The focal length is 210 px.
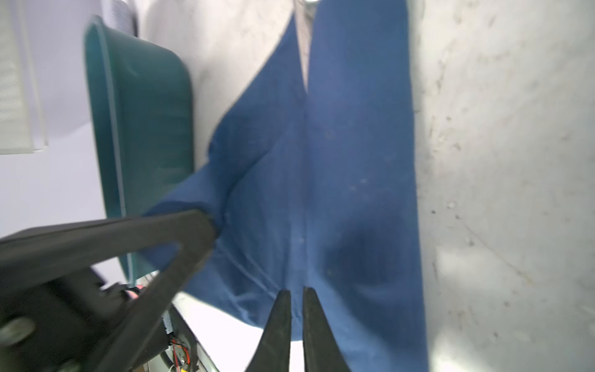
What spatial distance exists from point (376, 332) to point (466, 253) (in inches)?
2.25

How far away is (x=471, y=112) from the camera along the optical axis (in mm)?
72

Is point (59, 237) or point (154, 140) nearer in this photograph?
point (59, 237)

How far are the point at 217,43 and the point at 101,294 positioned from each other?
17.1cm

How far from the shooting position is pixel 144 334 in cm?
8.1

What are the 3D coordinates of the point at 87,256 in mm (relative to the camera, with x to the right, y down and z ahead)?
(-71, 25, 72)

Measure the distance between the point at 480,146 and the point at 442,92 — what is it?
0.072 feet

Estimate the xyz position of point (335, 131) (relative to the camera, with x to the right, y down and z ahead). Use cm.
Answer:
(1.9, -2.1, 9.6)

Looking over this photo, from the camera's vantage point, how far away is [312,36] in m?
0.099

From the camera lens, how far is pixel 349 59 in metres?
0.088

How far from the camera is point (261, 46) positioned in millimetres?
134

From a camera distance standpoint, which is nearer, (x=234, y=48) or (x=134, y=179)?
(x=234, y=48)

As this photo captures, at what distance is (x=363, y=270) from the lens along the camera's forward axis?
0.337ft

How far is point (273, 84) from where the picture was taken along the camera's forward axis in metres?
0.122

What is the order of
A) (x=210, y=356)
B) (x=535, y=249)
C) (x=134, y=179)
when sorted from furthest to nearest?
(x=210, y=356) > (x=134, y=179) > (x=535, y=249)

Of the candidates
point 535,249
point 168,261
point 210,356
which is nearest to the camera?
point 535,249

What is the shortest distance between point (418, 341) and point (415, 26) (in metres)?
0.124

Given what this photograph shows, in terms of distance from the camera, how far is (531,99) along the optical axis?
0.205ft

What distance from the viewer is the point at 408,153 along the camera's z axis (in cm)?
8.4

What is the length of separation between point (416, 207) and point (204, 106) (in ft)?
0.619

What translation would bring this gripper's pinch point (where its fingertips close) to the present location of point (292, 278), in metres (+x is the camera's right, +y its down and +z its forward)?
(0.000, 0.010, 0.042)

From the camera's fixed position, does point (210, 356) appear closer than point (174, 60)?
No

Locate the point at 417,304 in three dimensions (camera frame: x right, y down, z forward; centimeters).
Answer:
(5.4, 5.1, 9.1)

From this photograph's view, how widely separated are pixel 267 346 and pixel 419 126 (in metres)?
0.090

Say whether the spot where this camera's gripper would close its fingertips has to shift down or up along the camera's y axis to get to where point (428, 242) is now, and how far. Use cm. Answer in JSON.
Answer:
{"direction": "up", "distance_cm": 2.6}

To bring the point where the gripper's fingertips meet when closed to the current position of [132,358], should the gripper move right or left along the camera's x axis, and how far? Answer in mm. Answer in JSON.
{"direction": "left", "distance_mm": 60}

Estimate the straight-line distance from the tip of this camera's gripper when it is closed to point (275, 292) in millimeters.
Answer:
57
